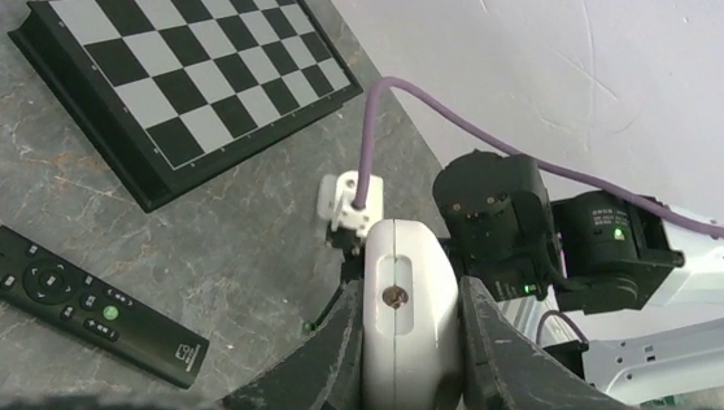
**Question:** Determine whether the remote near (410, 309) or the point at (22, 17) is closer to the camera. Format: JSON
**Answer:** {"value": "remote near (410, 309)"}

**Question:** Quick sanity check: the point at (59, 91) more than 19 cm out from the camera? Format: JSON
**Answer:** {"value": true}

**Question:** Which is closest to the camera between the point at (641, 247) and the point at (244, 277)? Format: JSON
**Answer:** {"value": "point at (641, 247)"}

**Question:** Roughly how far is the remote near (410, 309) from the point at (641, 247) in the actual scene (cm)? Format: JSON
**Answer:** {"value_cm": 31.0}

